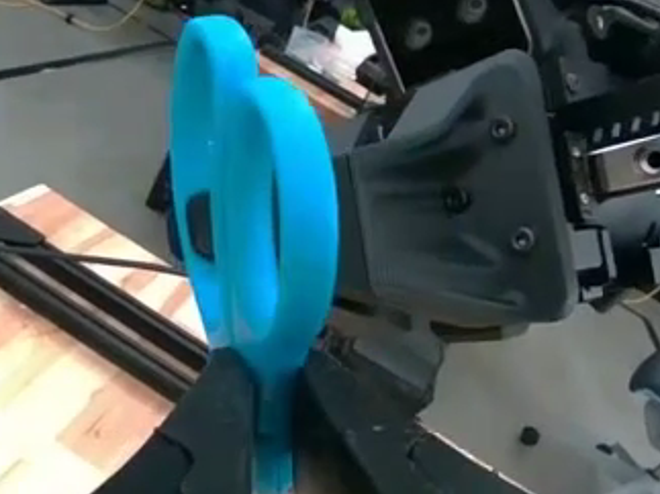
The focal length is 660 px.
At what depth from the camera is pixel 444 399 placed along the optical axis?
256.3 cm

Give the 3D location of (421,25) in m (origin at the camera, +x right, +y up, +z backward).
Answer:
(0.026, 0.065, -0.203)

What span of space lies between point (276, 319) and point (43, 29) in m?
4.371

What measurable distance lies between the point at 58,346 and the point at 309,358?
20.06 inches

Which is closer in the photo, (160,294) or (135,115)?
(160,294)

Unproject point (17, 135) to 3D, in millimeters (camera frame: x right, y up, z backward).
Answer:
(-1310, 472, -2618)

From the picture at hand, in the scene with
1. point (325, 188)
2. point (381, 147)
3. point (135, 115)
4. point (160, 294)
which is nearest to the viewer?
point (325, 188)

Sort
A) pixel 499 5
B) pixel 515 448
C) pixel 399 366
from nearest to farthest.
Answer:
pixel 499 5 < pixel 399 366 < pixel 515 448

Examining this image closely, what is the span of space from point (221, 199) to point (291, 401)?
0.034 m

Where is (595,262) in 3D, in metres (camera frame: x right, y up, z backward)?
(0.060, -0.004, -0.164)

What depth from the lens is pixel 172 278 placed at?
2.365ft

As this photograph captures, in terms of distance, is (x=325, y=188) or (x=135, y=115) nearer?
(x=325, y=188)

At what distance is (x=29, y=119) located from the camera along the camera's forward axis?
110.06 inches

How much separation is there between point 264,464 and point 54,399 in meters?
0.459

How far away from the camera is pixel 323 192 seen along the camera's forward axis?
0.082m

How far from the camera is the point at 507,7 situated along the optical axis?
187 millimetres

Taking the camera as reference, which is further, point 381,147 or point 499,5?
point 499,5

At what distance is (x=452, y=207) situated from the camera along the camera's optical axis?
0.159m

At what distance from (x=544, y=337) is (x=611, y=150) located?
11.884ft

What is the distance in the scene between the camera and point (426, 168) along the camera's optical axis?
0.513 ft

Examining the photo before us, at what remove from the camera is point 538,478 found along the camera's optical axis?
2439 mm

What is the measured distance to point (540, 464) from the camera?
252.7cm

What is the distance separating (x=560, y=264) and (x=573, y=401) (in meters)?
3.205
